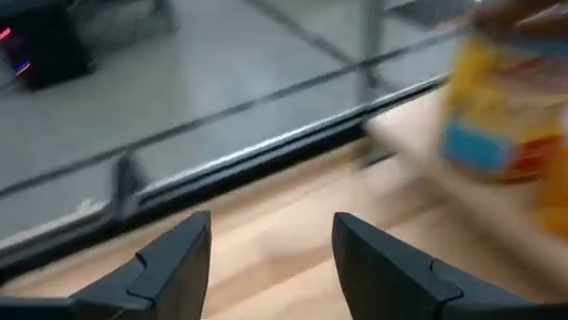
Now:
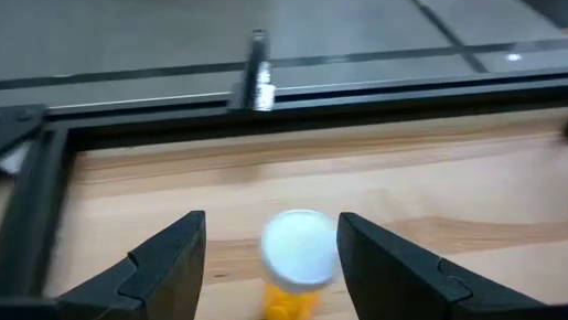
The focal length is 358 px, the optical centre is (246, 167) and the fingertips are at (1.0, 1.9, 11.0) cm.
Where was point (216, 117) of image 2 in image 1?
[103, 227]
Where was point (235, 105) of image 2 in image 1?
[114, 215]
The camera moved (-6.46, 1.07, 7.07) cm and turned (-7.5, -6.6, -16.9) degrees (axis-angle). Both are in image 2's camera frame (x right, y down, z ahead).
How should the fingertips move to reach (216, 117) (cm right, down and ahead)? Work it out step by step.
Same point in image 1: (103, 227)
Lens distortion: small
With the camera's turn undone = (103, 227) rotated by (7.5, 6.6, 16.9) degrees = (145, 143)
Disparity in x = 145 − 216 = -71 px
Pixels from centre = 145 − 246 = -101 px
Depth = (focal length × move right − pixels from centre × move ahead) ÷ disparity = (358 × (-6.46) − (-101) × 7.07) ÷ (-71) = (-2312.68 − (-714.07)) ÷ (-71) = -1598.61 ÷ (-71) = 22.5 cm
Right of the camera = (x − centre x) × depth ÷ focal length = (216 − 246) × 22.5 ÷ 358 = -1.9 cm
Down from the camera = (y − centre y) × depth ÷ focal length = (117 − 167) × 22.5 ÷ 358 = -3.1 cm
Offset = (right, down, depth) − fingertips = (-1.9, -3.1, 22.5) − (1.0, 1.9, 11.0) = (-2.9, -5.0, 11.5) cm
Between the fingers? no
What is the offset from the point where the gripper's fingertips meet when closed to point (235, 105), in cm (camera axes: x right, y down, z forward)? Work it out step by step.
Same point in image 1: (114, 215)
Lens distortion: small
With the camera's turn undone = (114, 215) rotated by (7.5, 6.6, 16.9) degrees = (158, 135)
Disparity in x = 158 − 235 = -77 px
Pixels from centre = 158 − 246 = -88 px
Depth = (focal length × move right − pixels from centre × move ahead) ÷ disparity = (358 × (-6.46) − (-88) × 7.07) ÷ (-77) = (-2312.68 − (-622.16)) ÷ (-77) = -1690.52 ÷ (-77) = 22.0 cm
Right of the camera = (x − centre x) × depth ÷ focal length = (235 − 246) × 22.0 ÷ 358 = -0.7 cm
Down from the camera = (y − centre y) × depth ÷ focal length = (105 − 167) × 22.0 ÷ 358 = -3.8 cm
Offset = (right, down, depth) − fingertips = (-0.7, -3.8, 22.0) − (1.0, 1.9, 11.0) = (-1.7, -5.7, 11.0) cm
Between the fingers? no
